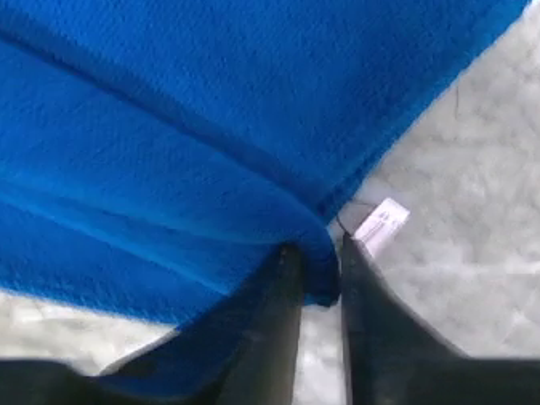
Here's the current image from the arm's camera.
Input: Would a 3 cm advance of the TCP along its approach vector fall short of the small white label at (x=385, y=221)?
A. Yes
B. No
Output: B
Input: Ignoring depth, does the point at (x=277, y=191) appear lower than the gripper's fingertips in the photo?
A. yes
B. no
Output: B
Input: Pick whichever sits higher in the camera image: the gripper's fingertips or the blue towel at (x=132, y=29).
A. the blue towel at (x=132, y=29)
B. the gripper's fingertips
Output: A
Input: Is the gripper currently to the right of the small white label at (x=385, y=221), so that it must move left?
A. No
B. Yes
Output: A
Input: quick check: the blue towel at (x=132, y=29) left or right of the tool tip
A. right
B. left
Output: B
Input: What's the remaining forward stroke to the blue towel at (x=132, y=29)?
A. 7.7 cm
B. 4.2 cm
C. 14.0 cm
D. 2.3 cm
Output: D
